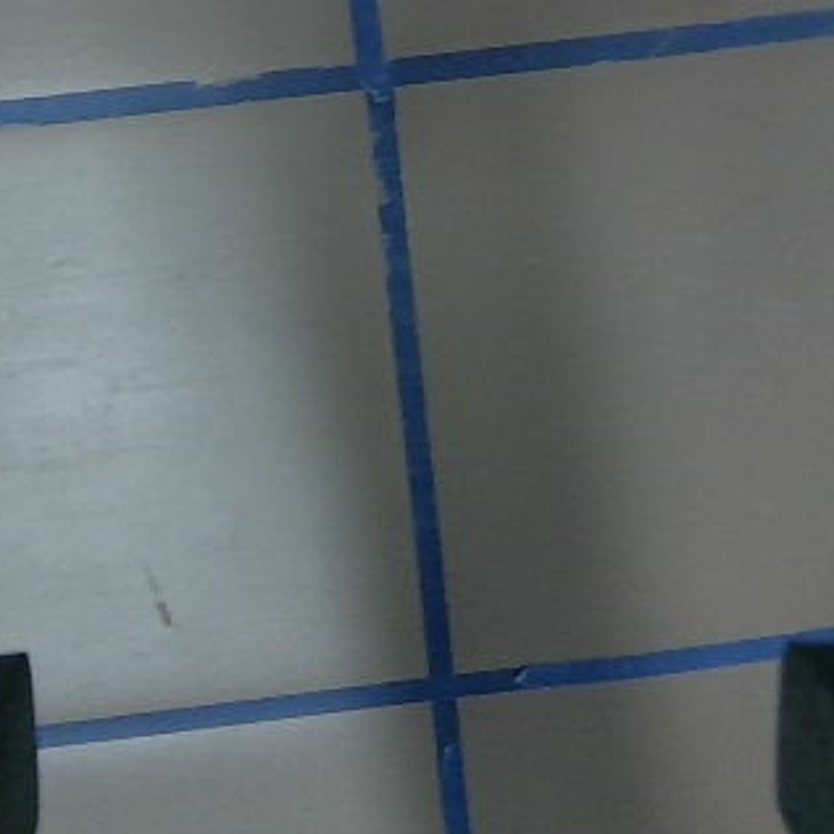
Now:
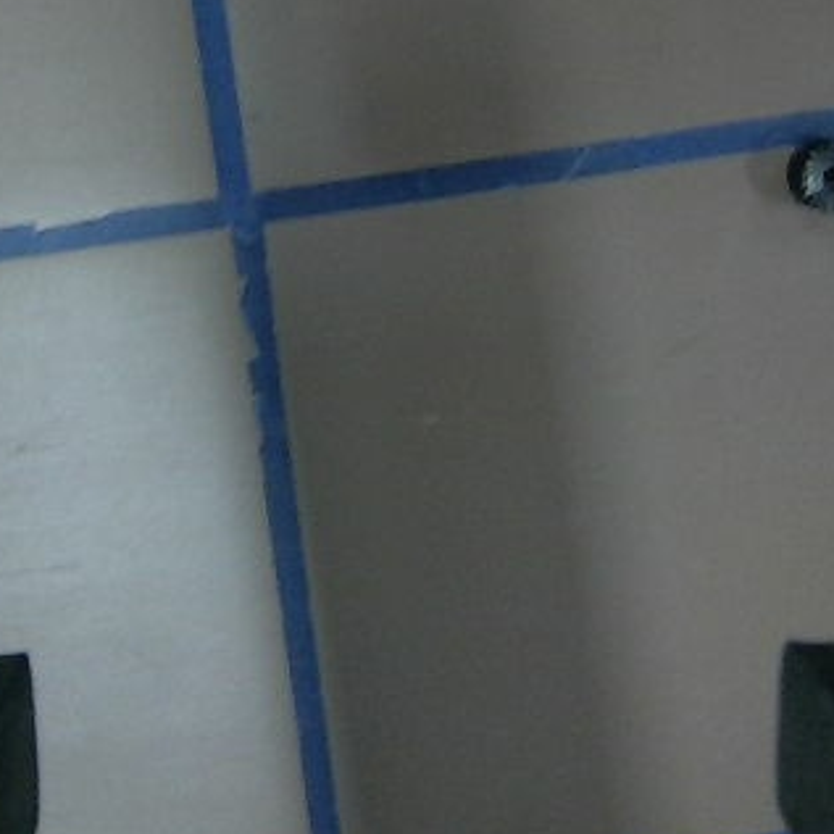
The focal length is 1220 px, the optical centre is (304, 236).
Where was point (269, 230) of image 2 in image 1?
[399, 92]
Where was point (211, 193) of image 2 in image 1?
[350, 59]
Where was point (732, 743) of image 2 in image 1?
[775, 555]
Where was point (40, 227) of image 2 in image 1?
[201, 84]
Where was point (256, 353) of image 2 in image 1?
[385, 199]
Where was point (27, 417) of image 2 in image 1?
[184, 249]
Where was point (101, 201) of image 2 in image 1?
[257, 62]
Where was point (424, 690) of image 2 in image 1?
[514, 502]
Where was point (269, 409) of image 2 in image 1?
[392, 249]
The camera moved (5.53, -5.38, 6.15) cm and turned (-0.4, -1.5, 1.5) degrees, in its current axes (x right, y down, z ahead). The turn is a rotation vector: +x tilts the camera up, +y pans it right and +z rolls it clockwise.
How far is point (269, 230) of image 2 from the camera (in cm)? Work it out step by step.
Match in image 1: (399, 92)
Lens distortion: small
Without the rotation = (399, 92) rotated by (0.4, 1.5, -1.5) degrees = (427, 80)
Parallax in x = 427 - 269 = 158 px
Pixels from centre = 427 - 304 = 123 px
Depth = (focal length × move right - pixels from centre × move ahead) / parallax = (1220 × 5.53 - 123 × 6.15) / 158 = (6746.6 - 756.45) / 158 = 5990.15 / 158 = 37.9 cm
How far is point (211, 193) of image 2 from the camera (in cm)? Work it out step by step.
Match in image 1: (350, 59)
Lens distortion: small
Without the rotation = (350, 59) rotated by (0.4, 1.5, -1.5) degrees = (377, 48)
Parallax in x = 377 - 211 = 166 px
Pixels from centre = 377 - 304 = 73 px
Depth = (focal length × move right - pixels from centre × move ahead) / parallax = (1220 × 5.53 - 73 × 6.15) / 166 = (6746.6 - 448.95) / 166 = 6297.65 / 166 = 37.9 cm
